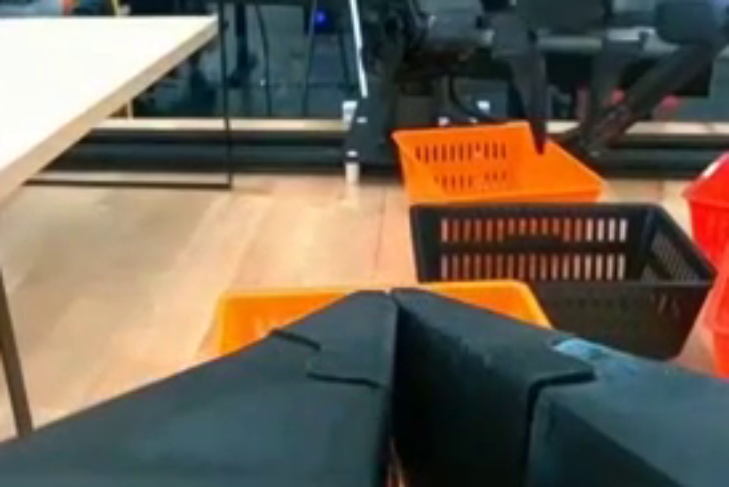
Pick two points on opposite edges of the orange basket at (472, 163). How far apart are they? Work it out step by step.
True span ≈ 14.1 cm
Opposite edges: (400, 164), (579, 161)
Apparent span = √((579 − 400)² + (164 − 161)²) = 179 px
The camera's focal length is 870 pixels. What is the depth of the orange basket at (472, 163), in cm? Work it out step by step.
Distance = focal length × true span / apparent span = 870 × 14.1 / 179 = 68.5 cm
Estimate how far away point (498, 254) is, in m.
0.544
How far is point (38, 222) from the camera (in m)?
0.707
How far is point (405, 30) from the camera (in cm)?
71.6
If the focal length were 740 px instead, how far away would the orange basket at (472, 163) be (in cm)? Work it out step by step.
Distance = focal length × true span / apparent span = 740 × 14.1 / 179 = 58.3 cm
